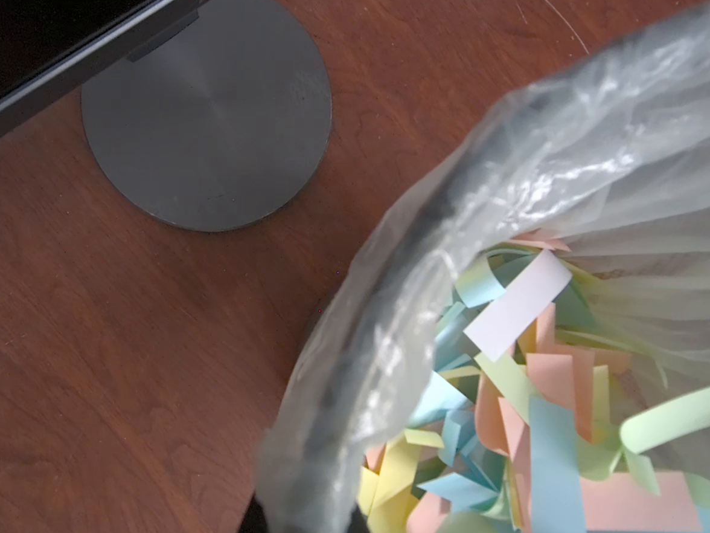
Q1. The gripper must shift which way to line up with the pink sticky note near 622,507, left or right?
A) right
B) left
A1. A

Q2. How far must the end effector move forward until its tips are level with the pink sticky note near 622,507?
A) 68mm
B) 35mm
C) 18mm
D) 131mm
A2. B

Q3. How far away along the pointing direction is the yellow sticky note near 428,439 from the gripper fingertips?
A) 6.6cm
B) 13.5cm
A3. A

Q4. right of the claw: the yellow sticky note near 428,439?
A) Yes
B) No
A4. A

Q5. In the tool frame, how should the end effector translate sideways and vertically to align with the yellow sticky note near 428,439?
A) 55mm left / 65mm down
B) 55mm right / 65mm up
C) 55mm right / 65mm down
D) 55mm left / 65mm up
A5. C

